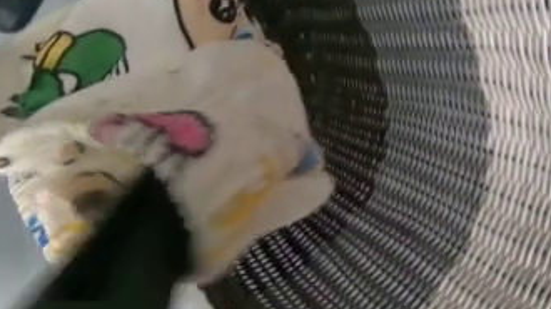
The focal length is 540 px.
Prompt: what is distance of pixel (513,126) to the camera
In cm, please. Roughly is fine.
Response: 45 cm.

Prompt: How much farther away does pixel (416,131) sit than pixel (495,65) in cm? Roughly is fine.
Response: 13 cm.

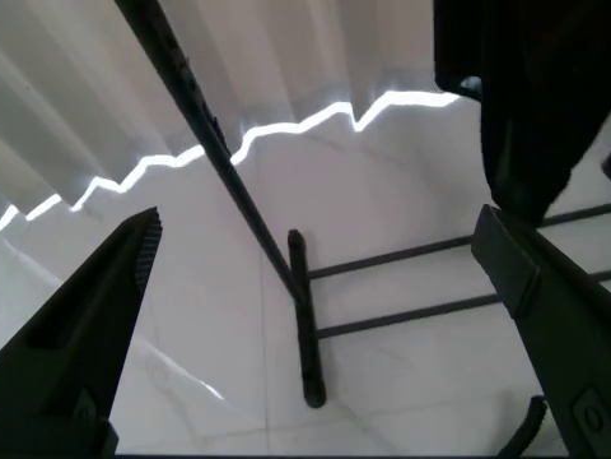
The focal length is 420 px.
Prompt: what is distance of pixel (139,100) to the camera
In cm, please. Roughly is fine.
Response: 100 cm.

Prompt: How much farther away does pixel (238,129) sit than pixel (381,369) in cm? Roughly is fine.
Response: 33 cm.

